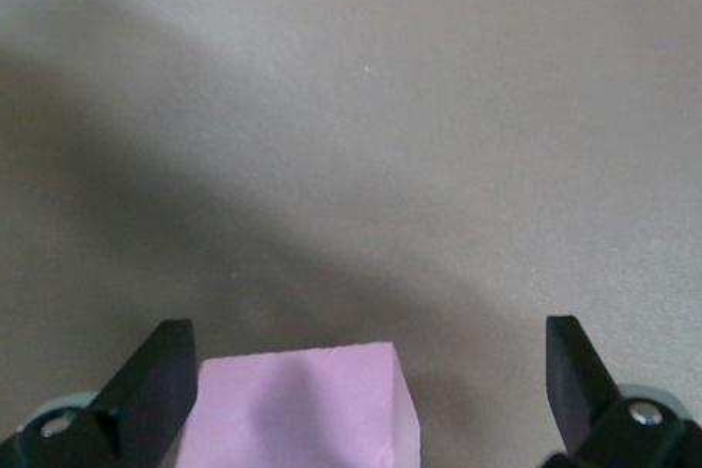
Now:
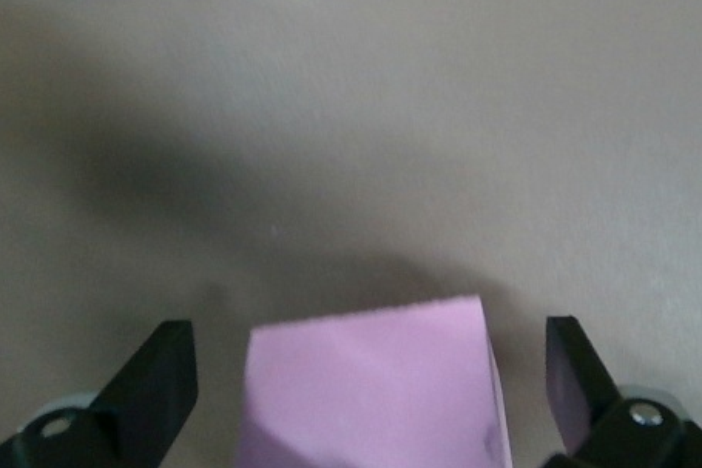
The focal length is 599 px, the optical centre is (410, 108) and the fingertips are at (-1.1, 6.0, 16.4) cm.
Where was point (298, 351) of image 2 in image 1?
[241, 379]
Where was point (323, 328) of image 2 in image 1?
[264, 360]
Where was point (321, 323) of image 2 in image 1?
[262, 357]
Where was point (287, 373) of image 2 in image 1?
[230, 398]
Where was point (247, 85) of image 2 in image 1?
[222, 145]
